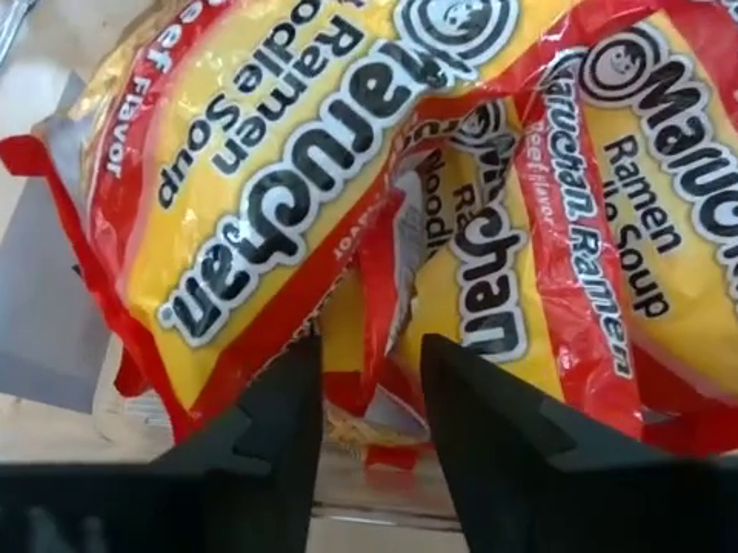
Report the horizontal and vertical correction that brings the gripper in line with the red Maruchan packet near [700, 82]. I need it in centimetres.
Move 8.7 centimetres to the right and 5.8 centimetres up to align with the red Maruchan packet near [700, 82].
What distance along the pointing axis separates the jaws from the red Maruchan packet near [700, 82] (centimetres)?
About 4.3 centimetres.
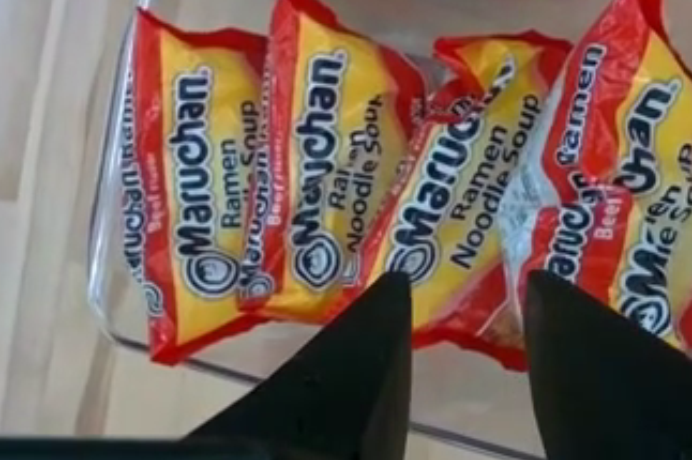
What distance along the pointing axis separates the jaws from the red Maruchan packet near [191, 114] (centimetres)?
About 17.4 centimetres.
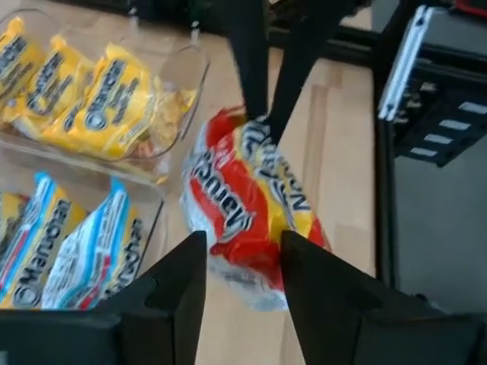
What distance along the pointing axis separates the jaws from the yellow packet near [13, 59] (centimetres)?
About 29.8 centimetres.
